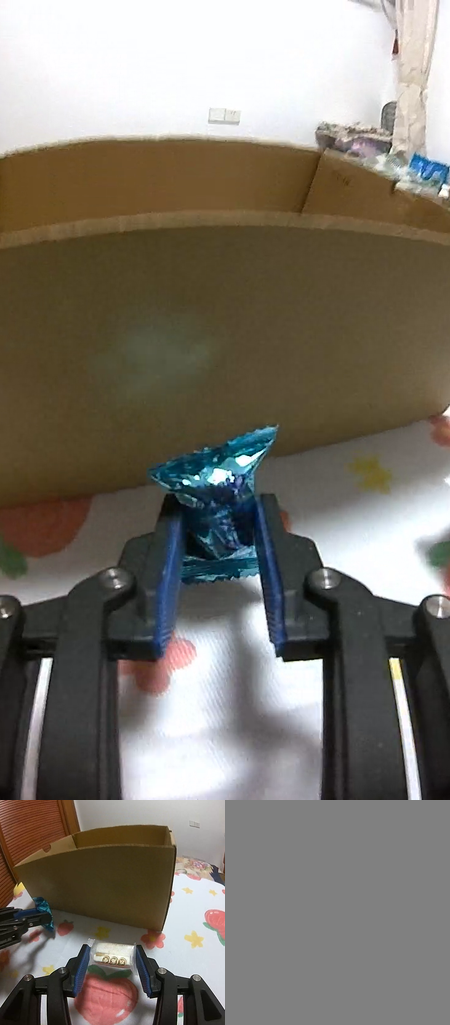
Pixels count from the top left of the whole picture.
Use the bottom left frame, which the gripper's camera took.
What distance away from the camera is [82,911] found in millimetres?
206

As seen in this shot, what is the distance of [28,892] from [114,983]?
10.79 inches

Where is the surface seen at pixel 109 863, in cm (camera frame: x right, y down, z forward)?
(-0.3, -5.0, 11.6)

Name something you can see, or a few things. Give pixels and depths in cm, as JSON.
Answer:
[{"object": "white wrapped snack", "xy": [113, 956], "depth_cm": 10.8}]

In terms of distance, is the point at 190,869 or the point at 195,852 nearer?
the point at 190,869

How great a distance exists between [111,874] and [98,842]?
0.273 metres

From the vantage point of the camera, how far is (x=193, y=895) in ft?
0.700

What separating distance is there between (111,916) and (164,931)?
84 millimetres

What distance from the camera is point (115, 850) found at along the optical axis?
0.103m

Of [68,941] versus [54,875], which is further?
[68,941]

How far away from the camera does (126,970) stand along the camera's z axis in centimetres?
13.8

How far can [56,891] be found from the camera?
0.621 feet

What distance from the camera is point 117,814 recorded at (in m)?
1.480

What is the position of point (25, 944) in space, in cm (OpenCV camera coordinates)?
(-17.1, 6.3, 18.8)

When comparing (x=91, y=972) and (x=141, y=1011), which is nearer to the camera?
(x=141, y=1011)

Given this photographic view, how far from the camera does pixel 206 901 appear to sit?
7.66 inches

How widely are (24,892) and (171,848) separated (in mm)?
474

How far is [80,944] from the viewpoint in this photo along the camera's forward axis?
17.6cm
